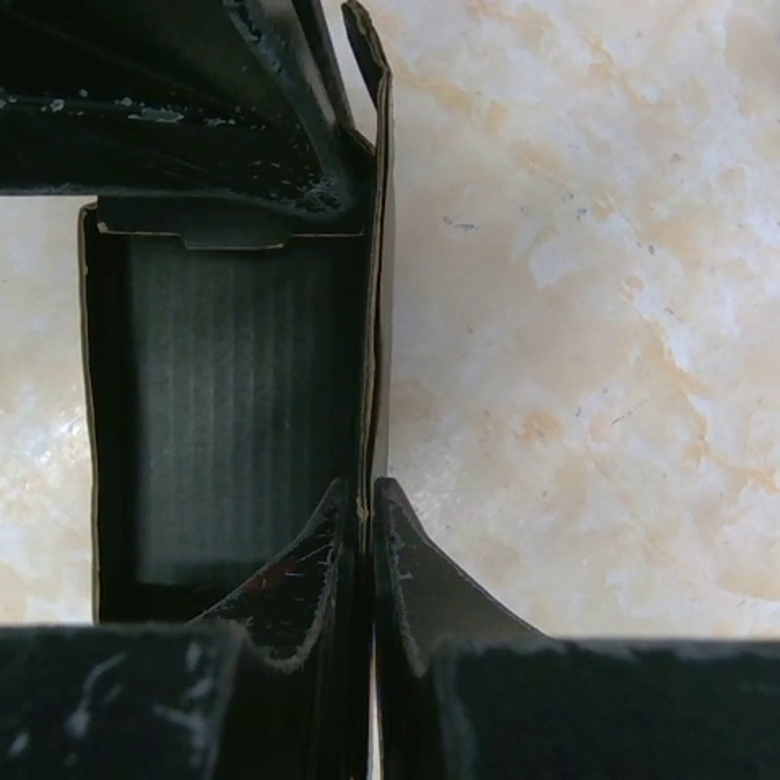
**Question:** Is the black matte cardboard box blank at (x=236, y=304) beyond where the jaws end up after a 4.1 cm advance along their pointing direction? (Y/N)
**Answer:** Y

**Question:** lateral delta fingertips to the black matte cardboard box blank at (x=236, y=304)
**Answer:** 0.042 m to the left

